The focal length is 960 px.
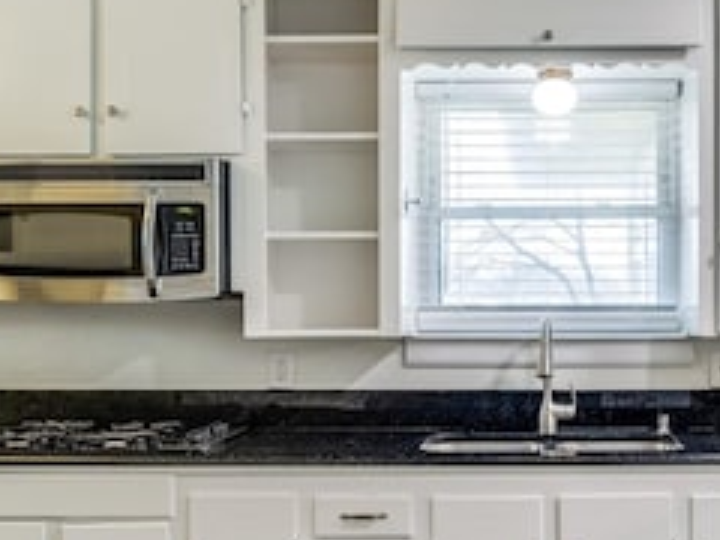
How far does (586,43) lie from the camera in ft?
9.66

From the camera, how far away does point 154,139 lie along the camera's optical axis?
318cm

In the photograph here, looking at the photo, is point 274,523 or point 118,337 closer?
point 274,523

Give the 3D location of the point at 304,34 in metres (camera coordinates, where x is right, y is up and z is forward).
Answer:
(-0.17, 0.79, 3.40)

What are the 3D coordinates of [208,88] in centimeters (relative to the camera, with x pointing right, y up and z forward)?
(-44, 56, 316)

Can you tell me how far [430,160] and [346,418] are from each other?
3.06 ft

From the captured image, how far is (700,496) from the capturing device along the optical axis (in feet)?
8.31

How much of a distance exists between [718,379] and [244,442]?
155 cm

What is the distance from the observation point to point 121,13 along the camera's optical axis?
3217mm

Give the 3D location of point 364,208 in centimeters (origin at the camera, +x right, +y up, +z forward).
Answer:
(3, 21, 337)

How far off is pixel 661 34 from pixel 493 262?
0.95m

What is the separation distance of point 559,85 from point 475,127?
1.59 feet

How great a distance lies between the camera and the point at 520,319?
3.27 metres

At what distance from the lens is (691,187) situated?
2996mm

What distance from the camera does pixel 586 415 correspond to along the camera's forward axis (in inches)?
124

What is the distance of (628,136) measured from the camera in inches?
128

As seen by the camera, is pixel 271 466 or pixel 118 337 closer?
pixel 271 466

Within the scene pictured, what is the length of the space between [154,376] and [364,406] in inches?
28.6

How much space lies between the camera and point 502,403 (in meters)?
3.21

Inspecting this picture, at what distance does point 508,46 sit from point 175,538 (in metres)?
1.75
